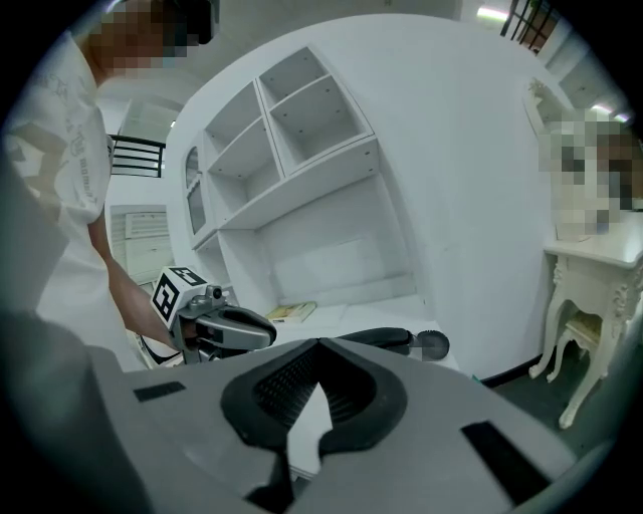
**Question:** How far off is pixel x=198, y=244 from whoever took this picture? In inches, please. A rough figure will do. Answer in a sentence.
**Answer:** The camera is separated from pixel x=198, y=244 by 25 inches.

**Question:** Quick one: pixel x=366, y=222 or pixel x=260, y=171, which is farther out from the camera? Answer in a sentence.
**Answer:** Between pixel x=260, y=171 and pixel x=366, y=222, the more distant from the lens is pixel x=260, y=171.

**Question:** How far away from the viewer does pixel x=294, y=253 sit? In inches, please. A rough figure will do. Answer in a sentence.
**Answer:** Seen from the camera, pixel x=294, y=253 lies at a depth of 28 inches.

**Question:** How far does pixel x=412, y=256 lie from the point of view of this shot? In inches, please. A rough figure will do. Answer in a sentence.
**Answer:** The picture puts pixel x=412, y=256 at a depth of 18 inches.

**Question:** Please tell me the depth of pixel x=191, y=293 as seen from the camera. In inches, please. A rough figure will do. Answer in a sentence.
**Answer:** Measured from the camera, pixel x=191, y=293 is 7 inches away.

